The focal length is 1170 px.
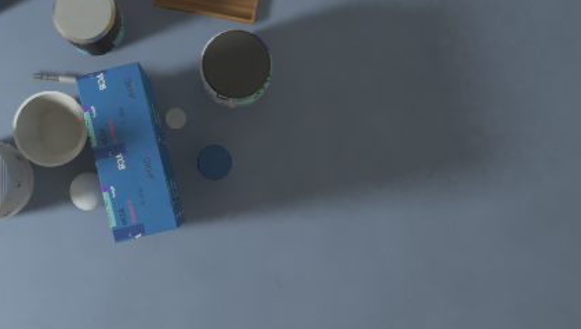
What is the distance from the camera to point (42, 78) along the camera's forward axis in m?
1.300

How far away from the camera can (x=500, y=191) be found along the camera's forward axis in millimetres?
1335

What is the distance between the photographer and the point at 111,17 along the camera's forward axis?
3.914ft

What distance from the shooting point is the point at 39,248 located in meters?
1.304

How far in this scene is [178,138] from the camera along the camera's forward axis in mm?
1315

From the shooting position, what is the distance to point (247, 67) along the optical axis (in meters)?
1.217

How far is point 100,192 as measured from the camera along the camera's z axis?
1.272 meters
